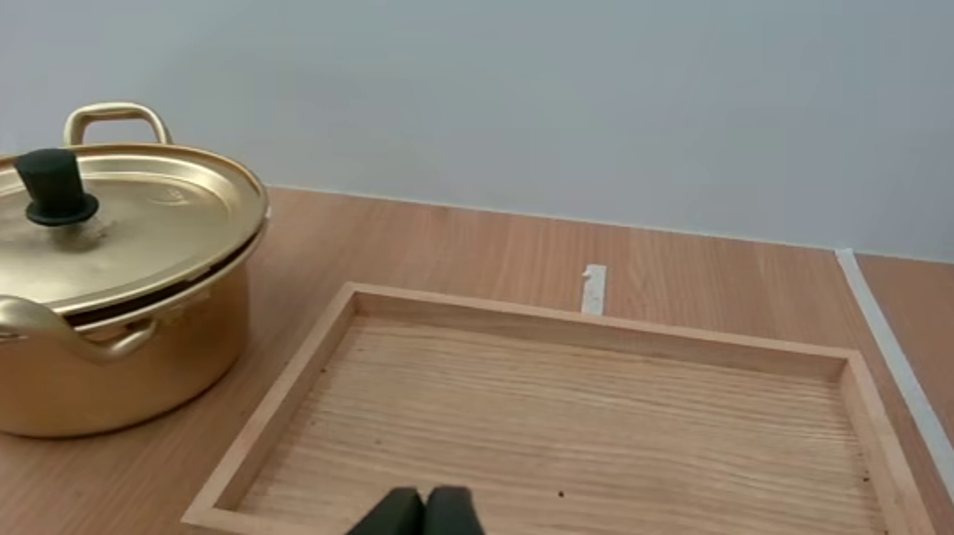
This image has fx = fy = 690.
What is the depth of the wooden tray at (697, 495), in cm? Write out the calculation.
Actual size ~ 26.1 cm
Edge pixels: (253, 414), (933, 533)
Apparent size = sqrt((933 - 253)**2 + (533 - 414)**2) = 690 px
Distance = focal length * actual size / apparent size = 690 * 26.1 / 690 = 26.1 cm
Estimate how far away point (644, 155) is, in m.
0.450
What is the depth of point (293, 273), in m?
0.414
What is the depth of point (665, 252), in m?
0.454
